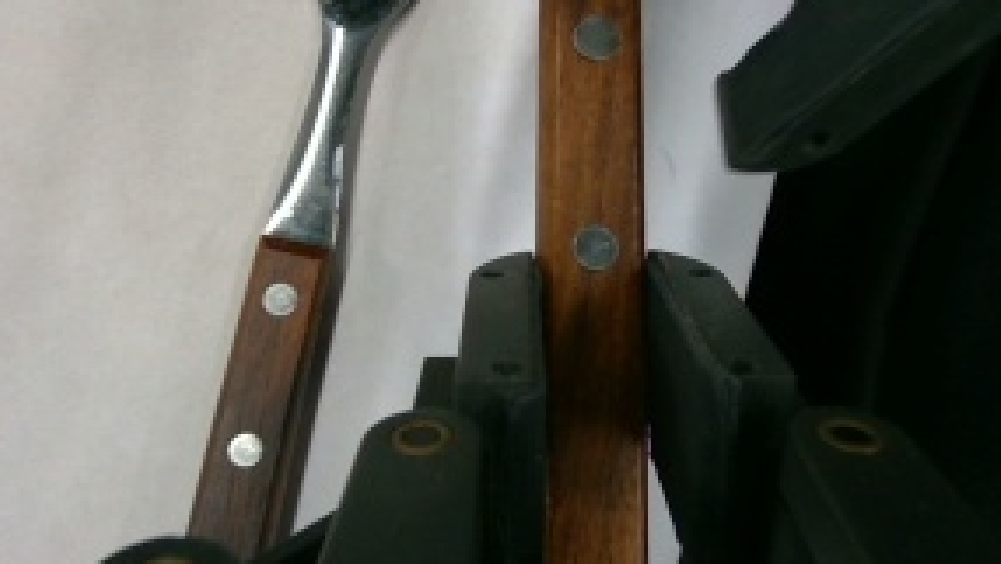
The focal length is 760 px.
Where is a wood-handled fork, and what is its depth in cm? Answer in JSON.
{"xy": [313, 194], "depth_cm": 14.2}
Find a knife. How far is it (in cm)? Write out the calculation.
Position in the image: (589, 159)
Edges: (540, 262), (642, 262)
Apparent span = 642 − 540 = 102 px
Actual span ≈ 1.2 cm
Depth = focal length × actual span ÷ apparent span = 760 × 1.2 ÷ 102 = 8.9 cm
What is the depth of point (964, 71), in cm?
20.7
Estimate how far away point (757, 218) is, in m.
0.155
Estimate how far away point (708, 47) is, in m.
0.154
